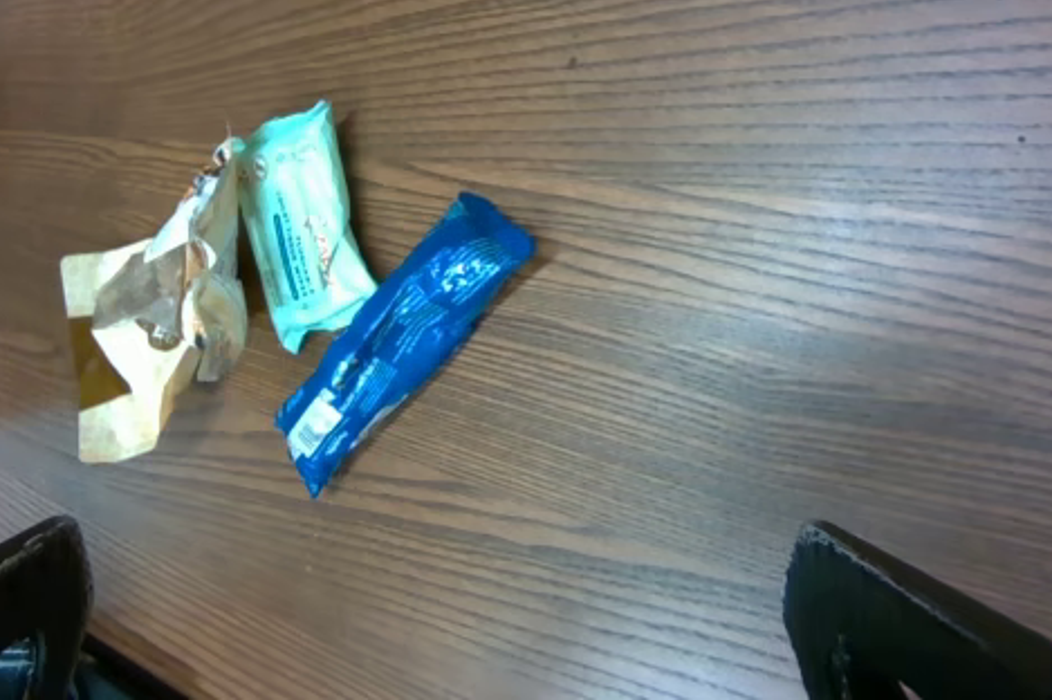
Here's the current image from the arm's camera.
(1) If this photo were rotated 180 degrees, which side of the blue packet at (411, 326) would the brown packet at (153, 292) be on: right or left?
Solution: Right
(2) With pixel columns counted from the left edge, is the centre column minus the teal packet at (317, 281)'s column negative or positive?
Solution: Positive
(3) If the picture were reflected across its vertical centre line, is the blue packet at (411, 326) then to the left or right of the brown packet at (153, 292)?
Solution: Left
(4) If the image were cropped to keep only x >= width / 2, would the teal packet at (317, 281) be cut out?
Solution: Yes
